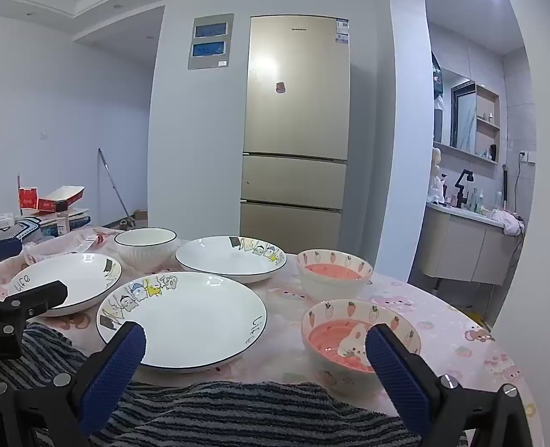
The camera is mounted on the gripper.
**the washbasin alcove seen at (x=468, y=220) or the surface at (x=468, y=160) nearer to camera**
The washbasin alcove seen at (x=468, y=220)

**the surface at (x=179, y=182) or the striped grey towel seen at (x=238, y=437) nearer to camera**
The striped grey towel seen at (x=238, y=437)

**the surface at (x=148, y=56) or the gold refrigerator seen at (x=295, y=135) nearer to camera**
The gold refrigerator seen at (x=295, y=135)

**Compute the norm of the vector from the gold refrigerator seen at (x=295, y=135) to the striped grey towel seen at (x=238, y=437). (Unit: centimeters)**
126.7 cm

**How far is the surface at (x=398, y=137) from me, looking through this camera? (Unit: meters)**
1.238 m

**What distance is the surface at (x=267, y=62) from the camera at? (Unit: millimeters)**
1169 mm

